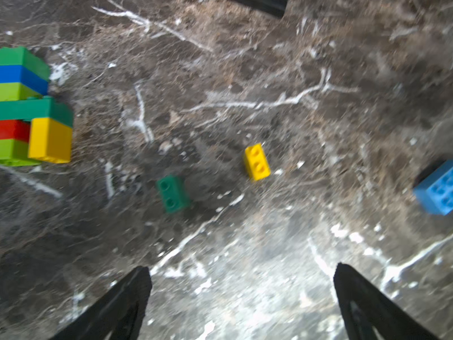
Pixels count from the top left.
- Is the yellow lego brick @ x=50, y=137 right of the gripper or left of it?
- left
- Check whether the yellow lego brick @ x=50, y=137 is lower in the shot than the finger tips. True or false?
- false
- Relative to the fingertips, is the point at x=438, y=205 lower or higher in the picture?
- higher
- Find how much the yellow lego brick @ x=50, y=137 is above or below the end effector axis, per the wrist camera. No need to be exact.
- 2cm up
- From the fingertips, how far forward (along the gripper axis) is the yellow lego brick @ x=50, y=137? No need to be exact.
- approx. 12cm
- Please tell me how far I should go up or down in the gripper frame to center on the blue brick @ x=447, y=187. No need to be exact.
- 3cm down
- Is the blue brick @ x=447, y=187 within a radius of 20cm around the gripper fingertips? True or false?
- false
